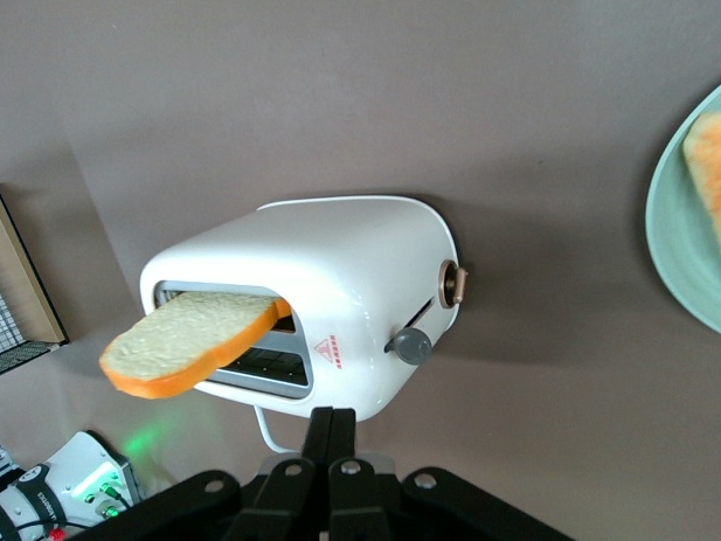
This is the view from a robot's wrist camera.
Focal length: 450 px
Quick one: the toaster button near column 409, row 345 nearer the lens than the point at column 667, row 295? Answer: Yes.
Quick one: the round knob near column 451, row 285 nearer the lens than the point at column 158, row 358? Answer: No.
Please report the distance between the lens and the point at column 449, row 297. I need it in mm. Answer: Maybe 358 mm.
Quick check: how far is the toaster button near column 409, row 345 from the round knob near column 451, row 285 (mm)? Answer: roughly 100 mm
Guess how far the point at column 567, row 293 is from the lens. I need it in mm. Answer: Somewhere near 358 mm.
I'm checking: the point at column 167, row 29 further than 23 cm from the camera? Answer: Yes.
